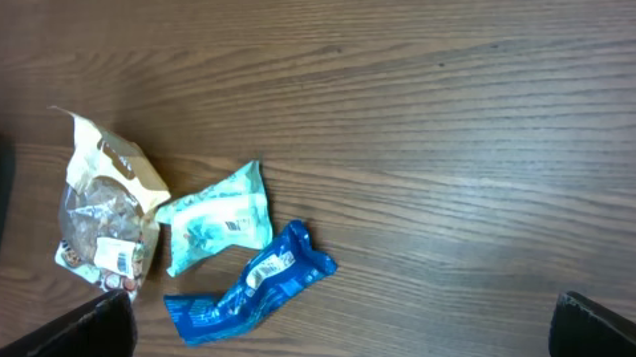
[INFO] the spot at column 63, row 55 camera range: 582 millimetres
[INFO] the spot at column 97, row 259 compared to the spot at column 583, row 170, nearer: The spot at column 583, row 170
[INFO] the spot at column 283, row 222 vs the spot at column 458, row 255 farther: The spot at column 283, row 222
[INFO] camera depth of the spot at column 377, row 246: 387 millimetres
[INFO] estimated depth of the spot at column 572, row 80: 330 millimetres
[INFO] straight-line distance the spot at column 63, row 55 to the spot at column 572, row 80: 606 millimetres
